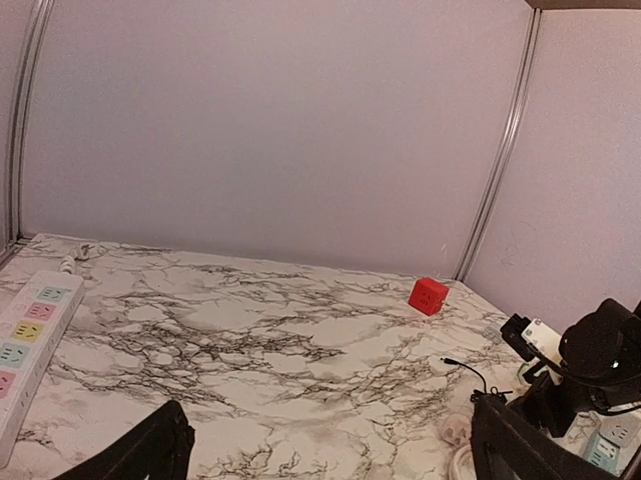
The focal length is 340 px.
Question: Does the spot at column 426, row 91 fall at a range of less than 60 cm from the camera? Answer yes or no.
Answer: No.

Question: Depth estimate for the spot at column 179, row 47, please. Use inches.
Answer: 20.6

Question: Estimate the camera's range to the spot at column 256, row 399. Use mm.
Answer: 344

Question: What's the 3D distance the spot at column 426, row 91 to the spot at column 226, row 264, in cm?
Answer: 61.8

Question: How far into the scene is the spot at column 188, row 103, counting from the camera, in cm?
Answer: 57.3

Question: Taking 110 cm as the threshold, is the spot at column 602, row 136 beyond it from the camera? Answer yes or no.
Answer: No.

